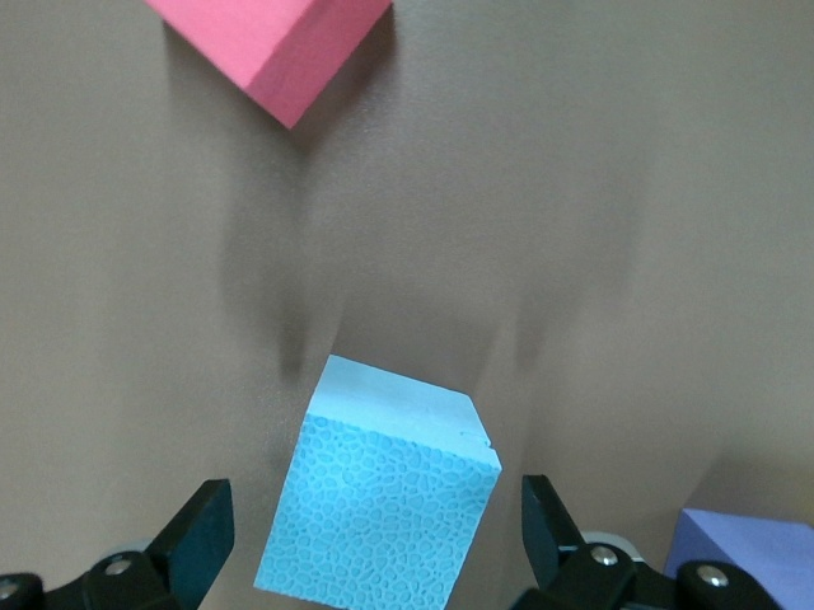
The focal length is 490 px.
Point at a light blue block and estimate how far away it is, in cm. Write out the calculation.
Pixel: (394, 470)
Edge pixels: (290, 469), (477, 526)
Span in the image = √((477 - 290)² + (526 - 469)²) = 195 px
Real span ≈ 5.7 cm
Distance = focal length × real span / span in the image = 490 × 5.7 / 195 = 14.3 cm
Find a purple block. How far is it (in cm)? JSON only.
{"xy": [772, 549], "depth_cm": 19.7}
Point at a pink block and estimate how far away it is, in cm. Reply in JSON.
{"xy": [281, 50], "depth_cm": 12.7}
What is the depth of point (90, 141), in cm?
17.8
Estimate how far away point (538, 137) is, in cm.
18.4
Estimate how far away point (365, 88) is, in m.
0.179
